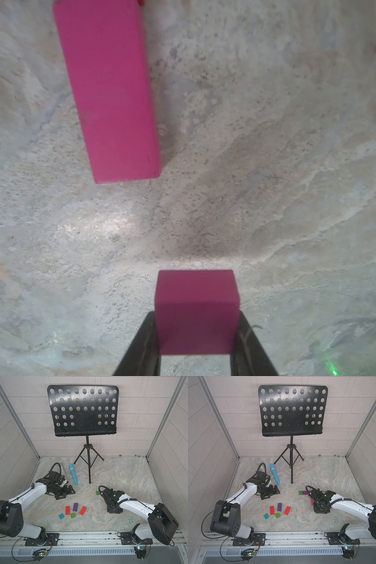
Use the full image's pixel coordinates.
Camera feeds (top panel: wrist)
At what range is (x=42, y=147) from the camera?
105 millimetres

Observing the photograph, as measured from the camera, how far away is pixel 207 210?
0.378ft

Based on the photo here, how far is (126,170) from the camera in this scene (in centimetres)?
9.2

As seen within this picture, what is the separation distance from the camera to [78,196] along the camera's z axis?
0.369ft

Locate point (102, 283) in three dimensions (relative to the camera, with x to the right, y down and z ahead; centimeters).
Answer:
(-5.2, 5.5, 12.8)

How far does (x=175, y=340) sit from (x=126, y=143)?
7.6 centimetres

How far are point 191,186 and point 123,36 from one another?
6.5cm

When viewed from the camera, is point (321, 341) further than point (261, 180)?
Yes

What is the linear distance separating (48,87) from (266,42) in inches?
3.85

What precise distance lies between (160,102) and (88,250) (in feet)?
0.281

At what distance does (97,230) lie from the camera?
118mm

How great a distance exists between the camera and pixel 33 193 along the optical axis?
0.366ft

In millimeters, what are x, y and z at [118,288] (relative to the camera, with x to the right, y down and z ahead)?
(-42, 58, 129)

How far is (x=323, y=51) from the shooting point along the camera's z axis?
0.093 m

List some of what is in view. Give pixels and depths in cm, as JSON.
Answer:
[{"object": "small magenta block", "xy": [197, 309], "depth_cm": 7.6}, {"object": "floor", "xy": [358, 163], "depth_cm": 10.8}, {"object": "long magenta block", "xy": [111, 91], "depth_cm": 8.3}]

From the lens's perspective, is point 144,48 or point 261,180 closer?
point 144,48

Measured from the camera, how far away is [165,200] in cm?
11.3

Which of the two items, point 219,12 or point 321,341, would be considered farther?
point 321,341
